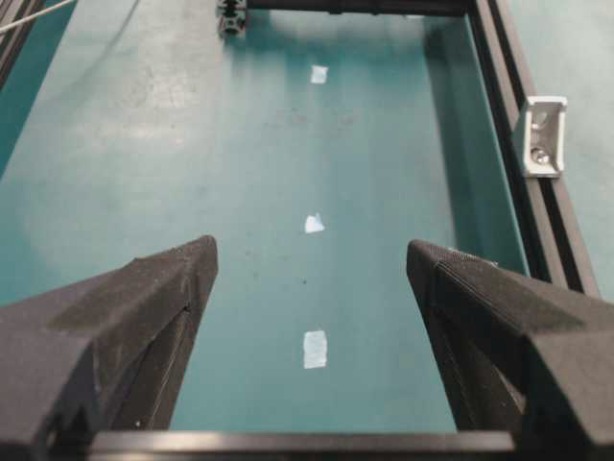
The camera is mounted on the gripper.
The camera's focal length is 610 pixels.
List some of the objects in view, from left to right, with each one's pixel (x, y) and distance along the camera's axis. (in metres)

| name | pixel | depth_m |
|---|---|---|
| white tape piece | [313, 224] | 0.321 |
| white tape piece | [315, 343] | 0.278 |
| white tape piece | [318, 76] | 0.396 |
| silver metal corner bracket | [538, 133] | 0.306 |
| black aluminum profile | [556, 253] | 0.269 |

